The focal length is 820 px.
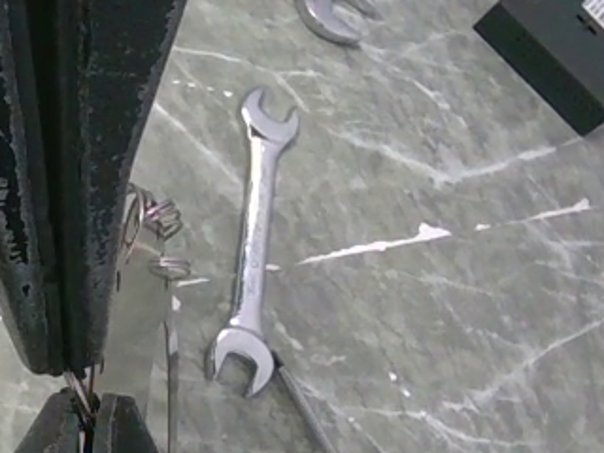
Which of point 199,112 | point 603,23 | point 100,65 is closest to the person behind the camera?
point 100,65

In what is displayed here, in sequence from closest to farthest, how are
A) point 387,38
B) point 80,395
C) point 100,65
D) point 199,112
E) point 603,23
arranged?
point 100,65 → point 80,395 → point 199,112 → point 387,38 → point 603,23

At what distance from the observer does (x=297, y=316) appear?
42.0 centimetres

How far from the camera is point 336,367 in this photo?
1.378 feet

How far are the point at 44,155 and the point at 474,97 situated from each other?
1.572ft

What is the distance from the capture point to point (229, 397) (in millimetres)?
384

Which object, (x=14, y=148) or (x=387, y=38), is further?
(x=387, y=38)

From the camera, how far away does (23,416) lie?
1.093 feet

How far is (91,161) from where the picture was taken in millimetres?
92

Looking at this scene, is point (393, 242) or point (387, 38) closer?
point (393, 242)

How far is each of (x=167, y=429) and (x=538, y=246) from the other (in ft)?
0.862

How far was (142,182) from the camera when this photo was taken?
40.8 cm

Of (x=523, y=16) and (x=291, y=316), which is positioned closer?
(x=291, y=316)

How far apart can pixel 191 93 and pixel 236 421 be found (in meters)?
0.177

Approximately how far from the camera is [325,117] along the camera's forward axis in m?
0.482

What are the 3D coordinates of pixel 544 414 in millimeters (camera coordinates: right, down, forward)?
(128, 103, 470)

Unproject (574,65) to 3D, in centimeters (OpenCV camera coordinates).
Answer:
(16.2, -9.7, 56.1)

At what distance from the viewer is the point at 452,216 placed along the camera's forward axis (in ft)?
1.630

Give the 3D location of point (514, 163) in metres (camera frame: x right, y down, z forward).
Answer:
(0.124, -0.036, 0.538)

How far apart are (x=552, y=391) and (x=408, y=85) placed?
194 millimetres

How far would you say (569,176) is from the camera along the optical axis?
0.556 meters

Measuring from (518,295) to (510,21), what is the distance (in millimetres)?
175
